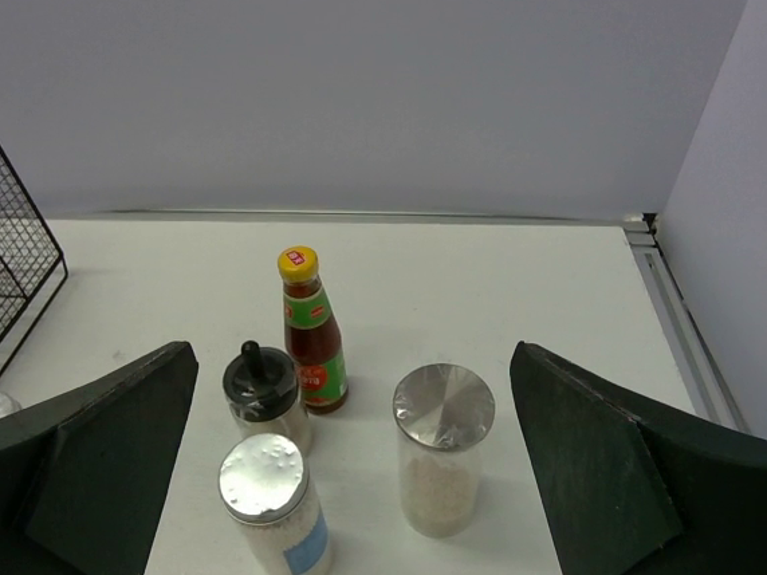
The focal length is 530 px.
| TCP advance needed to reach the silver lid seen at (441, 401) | 8.9 centimetres |
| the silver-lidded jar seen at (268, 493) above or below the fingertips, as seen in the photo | below |
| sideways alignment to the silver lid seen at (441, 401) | 6.1 centimetres right |
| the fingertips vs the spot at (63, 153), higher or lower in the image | lower |
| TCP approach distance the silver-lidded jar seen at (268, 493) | 3.1 centimetres |
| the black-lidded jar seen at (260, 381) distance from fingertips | 30.0 centimetres |
